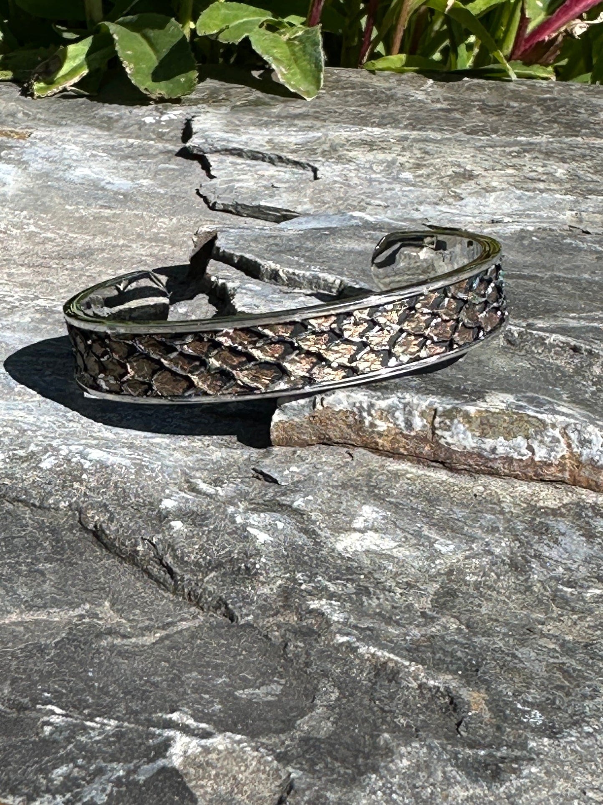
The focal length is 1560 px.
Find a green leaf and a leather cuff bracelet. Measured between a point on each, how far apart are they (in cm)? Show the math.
Green leaf: at (154, 54), depth ~ 33.5 cm
Leather cuff bracelet: at (299, 339), depth ~ 22.6 cm
Offset across the image ~ 7.2 cm
Depth offset = 33.5 - 22.6 = 10.9 cm
Total distance = sqrt(offset across the image**2 + depth offset**2) = sqrt(7.2**2 + 10.9**2) = 13.1 cm
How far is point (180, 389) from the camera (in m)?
0.225
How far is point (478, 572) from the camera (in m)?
0.199
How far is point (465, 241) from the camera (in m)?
0.255
